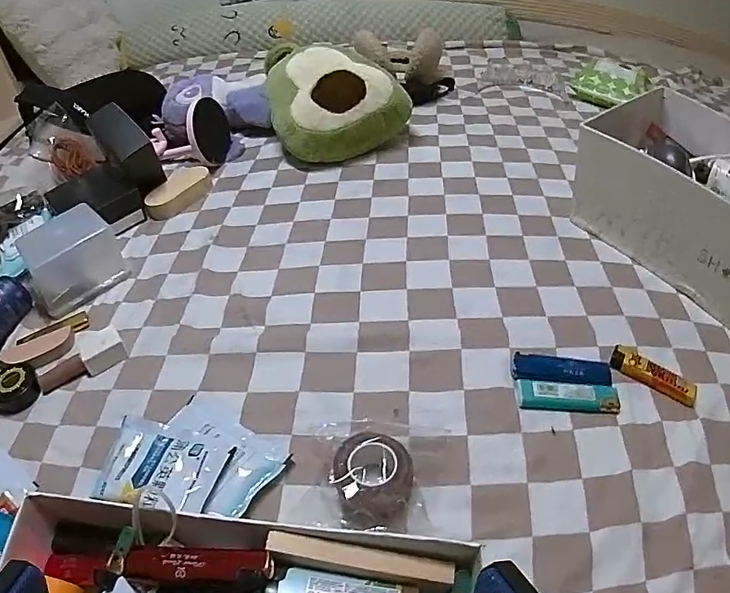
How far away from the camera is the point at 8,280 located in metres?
0.427

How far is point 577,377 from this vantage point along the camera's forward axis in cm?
34.9

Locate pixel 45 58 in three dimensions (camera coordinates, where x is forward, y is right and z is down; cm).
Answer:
(83.2, -62.0, -55.9)

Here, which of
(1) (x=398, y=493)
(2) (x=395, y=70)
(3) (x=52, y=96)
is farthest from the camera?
(2) (x=395, y=70)

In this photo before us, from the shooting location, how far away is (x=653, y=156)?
466 mm

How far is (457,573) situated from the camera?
225 millimetres

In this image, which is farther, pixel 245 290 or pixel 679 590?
pixel 245 290

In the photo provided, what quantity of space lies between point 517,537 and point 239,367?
23.8 cm

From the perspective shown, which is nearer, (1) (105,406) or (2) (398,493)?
(2) (398,493)

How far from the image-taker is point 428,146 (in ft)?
2.073

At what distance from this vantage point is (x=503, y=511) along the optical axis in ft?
0.918

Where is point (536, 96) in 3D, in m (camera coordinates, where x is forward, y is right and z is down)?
(0.775, 0.297, -0.348)

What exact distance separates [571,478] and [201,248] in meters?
0.408

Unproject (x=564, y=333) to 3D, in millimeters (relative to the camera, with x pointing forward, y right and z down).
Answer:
(393, 164, 22)

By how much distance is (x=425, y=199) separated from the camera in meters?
0.541

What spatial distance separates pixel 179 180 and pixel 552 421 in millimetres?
497

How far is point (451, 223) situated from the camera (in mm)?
507

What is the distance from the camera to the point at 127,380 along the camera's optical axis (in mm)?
377

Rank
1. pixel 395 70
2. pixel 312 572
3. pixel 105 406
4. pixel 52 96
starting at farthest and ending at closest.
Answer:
pixel 395 70 > pixel 52 96 > pixel 105 406 > pixel 312 572

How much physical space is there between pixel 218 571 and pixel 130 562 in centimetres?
5.5

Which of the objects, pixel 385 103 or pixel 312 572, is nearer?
pixel 312 572

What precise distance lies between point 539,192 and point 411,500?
40.2cm

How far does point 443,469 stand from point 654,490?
15.2 centimetres
